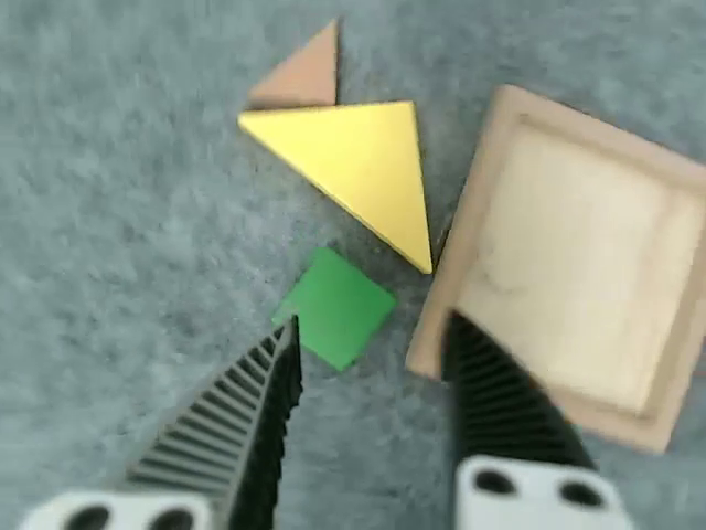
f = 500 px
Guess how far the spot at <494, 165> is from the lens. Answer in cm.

Roughly 18.4 centimeters from the viewpoint.

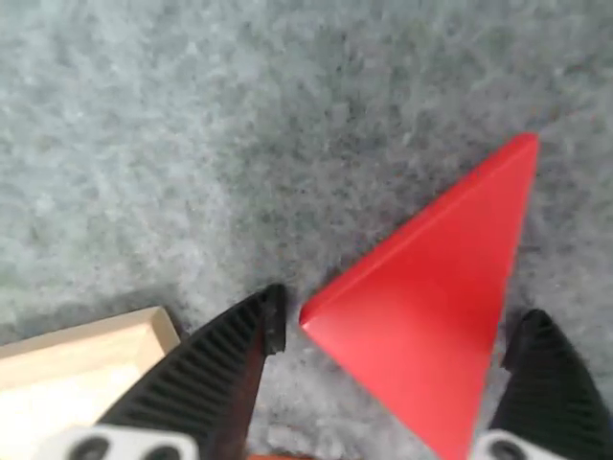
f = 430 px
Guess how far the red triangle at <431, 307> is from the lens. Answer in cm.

Roughly 10.5 centimeters from the viewpoint.

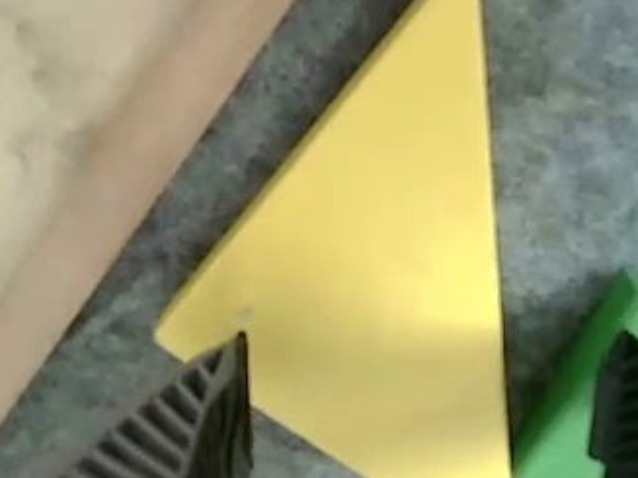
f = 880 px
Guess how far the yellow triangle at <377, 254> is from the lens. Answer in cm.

Roughly 12.6 centimeters from the viewpoint.

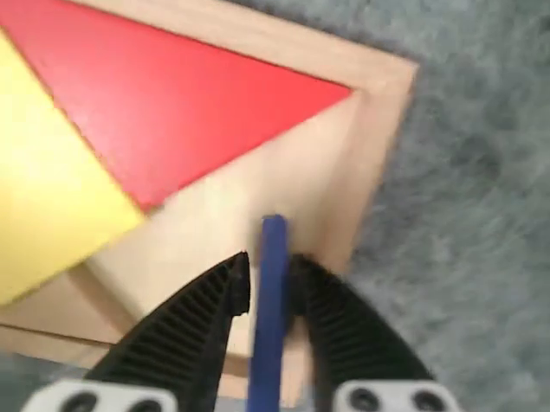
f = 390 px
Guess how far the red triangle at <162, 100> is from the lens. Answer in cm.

Roughly 10.3 centimeters from the viewpoint.

